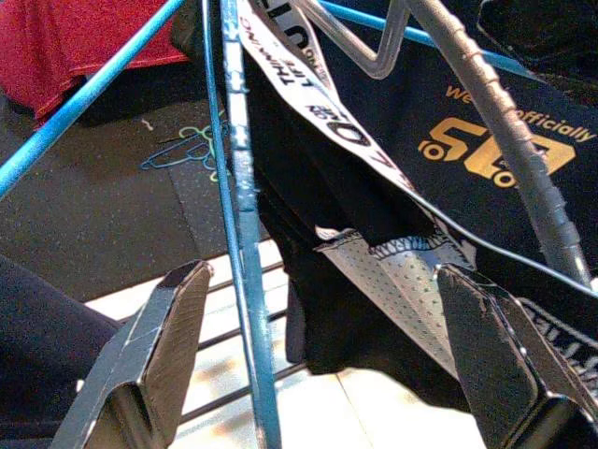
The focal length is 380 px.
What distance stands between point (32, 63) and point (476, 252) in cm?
135.4

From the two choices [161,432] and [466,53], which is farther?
[466,53]

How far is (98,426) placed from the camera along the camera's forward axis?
0.199 ft

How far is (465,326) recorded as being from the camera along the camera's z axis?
0.298ft

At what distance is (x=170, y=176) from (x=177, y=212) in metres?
0.145

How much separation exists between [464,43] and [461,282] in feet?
0.224

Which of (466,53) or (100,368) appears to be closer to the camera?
(100,368)

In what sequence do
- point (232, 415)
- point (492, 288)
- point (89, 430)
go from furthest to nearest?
1. point (232, 415)
2. point (492, 288)
3. point (89, 430)

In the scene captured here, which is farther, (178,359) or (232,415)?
(232,415)

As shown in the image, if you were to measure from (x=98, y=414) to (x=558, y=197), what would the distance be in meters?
0.121

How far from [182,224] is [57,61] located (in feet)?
1.898

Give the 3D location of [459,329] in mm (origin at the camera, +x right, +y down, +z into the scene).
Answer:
(39, 26, 94)

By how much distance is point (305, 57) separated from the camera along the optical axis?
187 millimetres

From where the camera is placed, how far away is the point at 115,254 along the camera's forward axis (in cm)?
98.0

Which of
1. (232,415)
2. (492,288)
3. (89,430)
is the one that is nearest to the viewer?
(89,430)

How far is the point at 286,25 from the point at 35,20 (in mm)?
1147

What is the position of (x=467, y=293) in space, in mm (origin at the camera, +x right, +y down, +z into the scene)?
(40, 17, 91)

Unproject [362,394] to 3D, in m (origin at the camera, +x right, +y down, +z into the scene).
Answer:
(0.131, 0.374, 0.835)

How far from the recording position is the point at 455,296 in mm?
96

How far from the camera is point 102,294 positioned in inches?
36.17

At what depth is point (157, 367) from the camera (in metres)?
0.071

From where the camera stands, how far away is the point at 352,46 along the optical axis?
0.597 feet

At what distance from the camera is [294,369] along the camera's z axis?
78.8cm
